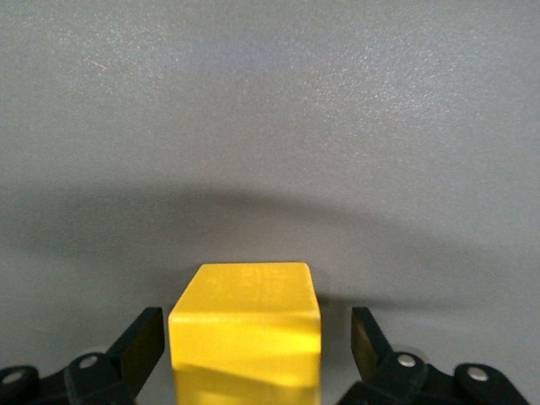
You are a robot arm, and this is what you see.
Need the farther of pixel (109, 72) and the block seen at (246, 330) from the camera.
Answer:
pixel (109, 72)
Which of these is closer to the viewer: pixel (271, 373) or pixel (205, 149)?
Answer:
pixel (271, 373)
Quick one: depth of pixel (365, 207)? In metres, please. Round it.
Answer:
~0.15 meters
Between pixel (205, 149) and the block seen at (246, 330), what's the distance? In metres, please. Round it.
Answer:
~0.08 meters
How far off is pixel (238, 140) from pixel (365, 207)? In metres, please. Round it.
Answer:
~0.07 meters
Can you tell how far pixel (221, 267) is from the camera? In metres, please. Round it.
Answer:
~0.15 meters
